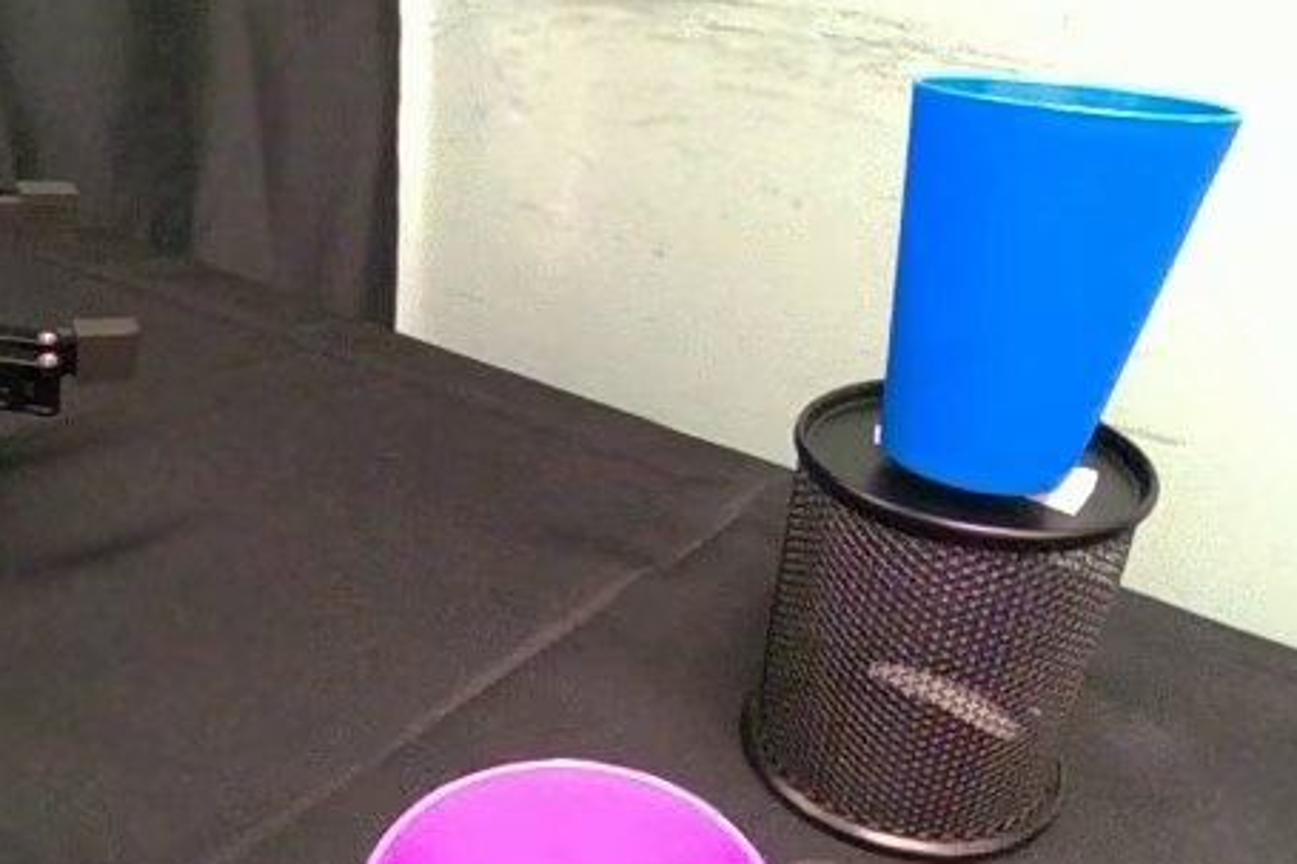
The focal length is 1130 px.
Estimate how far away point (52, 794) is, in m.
0.297
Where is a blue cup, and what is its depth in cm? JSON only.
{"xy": [1050, 198], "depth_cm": 20.8}
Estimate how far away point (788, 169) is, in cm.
75.5
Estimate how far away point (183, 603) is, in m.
0.381
